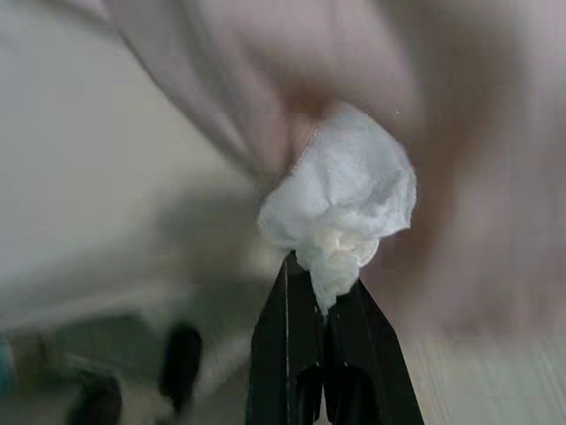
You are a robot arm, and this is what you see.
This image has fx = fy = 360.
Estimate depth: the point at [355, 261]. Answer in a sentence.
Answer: It's 79 mm away.
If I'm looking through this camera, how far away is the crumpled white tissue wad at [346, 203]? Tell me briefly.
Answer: Roughly 87 mm from the viewpoint.
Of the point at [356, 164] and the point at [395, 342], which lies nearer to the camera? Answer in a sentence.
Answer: It looks like the point at [395, 342] is nearer.
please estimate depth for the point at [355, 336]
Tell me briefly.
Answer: Roughly 69 mm.
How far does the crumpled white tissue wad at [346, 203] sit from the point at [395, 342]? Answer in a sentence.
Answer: My estimate is 33 mm.
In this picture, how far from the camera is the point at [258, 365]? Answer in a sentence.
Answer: The depth is 66 mm.
